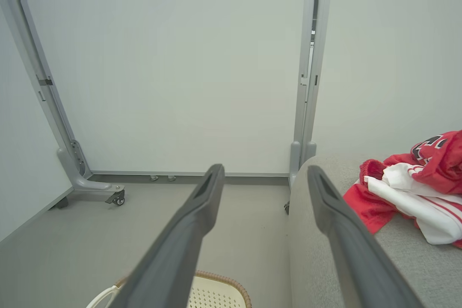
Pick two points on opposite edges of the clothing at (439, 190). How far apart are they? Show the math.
Real size ~ 14.9 cm
Endpoints: (429, 242), (452, 132)
Apparent size = sqrt((452 - 429)**2 + (242 - 132)**2) = 112 px
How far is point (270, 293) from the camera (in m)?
0.558
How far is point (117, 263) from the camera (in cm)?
63.9
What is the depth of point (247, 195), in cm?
92.2
